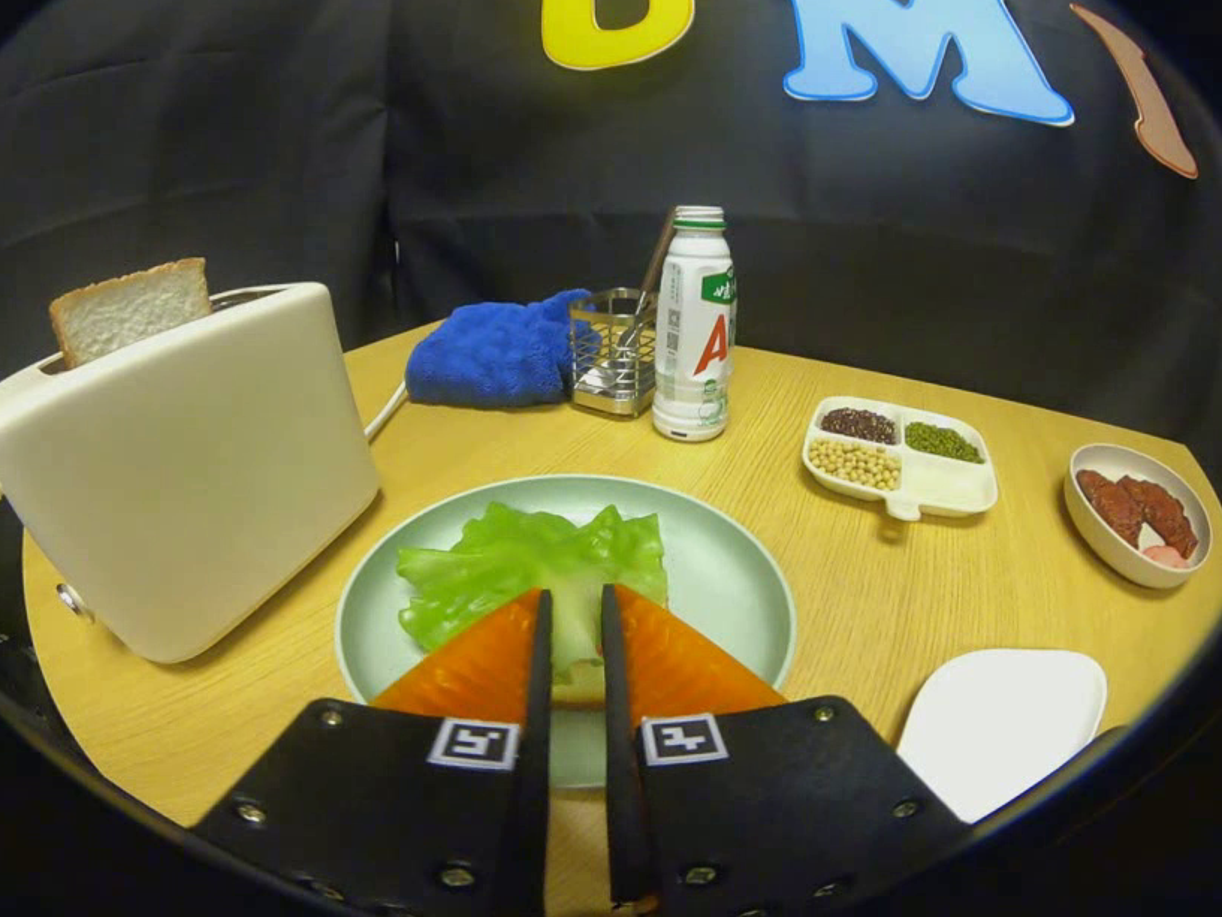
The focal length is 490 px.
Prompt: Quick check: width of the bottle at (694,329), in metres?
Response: around 0.058 metres

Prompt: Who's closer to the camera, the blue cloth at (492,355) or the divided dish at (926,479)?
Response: the divided dish

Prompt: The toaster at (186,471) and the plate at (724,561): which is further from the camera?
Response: the plate

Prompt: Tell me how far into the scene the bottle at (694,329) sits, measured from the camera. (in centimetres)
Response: around 34.3 centimetres

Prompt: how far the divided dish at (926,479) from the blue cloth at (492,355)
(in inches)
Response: around 15.1 inches

